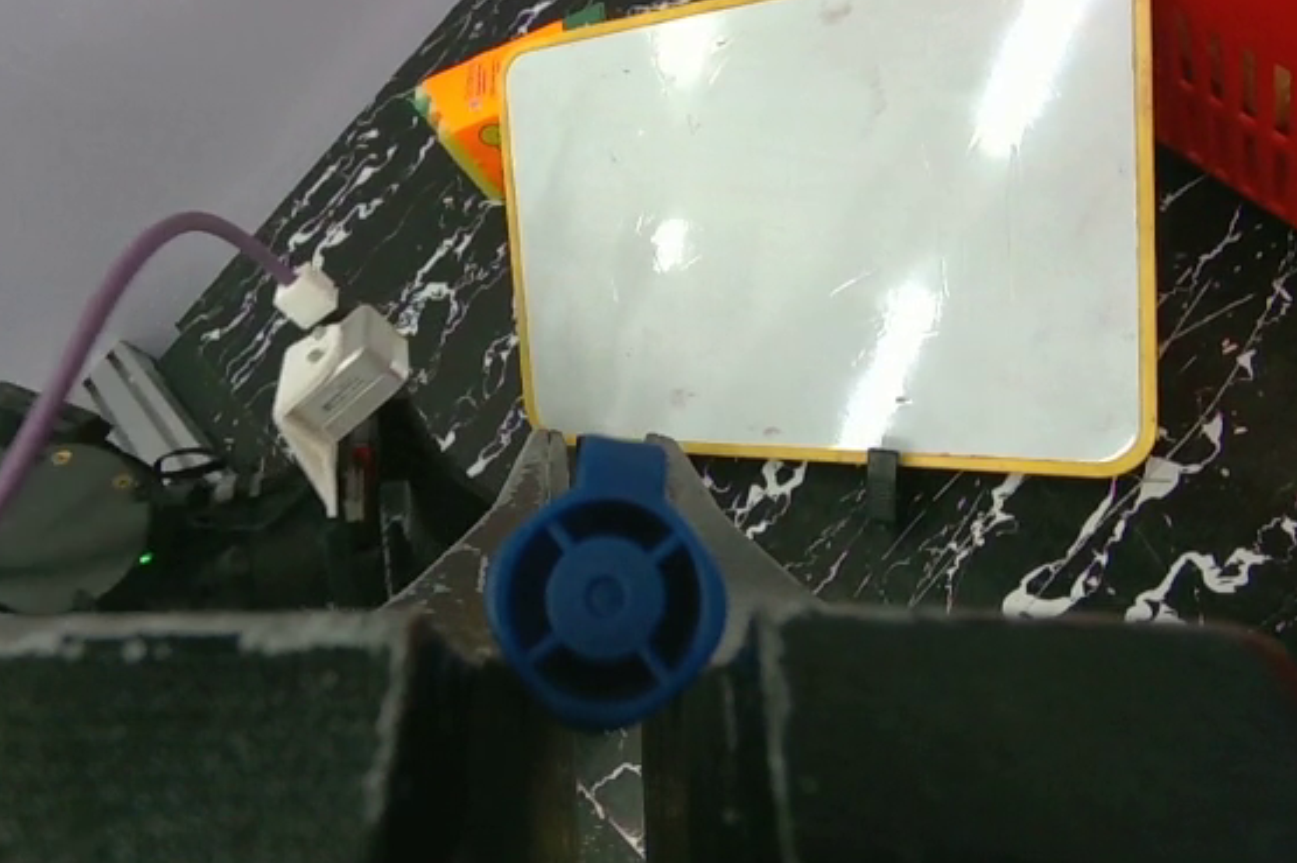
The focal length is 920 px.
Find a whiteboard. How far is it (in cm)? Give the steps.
Position in the image: (824, 215)
Edge pixels: (510, 205), (1151, 196)
Apparent size = sqrt((1151 - 510)^2 + (205 - 196)^2) = 641 px
Actual size: about 29.4 cm
Distance from the camera = focal length * actual size / apparent size = 920 * 29.4 / 641 = 42.2 cm
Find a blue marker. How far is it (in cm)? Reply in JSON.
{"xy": [610, 609], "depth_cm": 6.7}
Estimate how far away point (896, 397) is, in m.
0.395
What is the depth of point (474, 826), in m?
0.060
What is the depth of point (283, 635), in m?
0.035
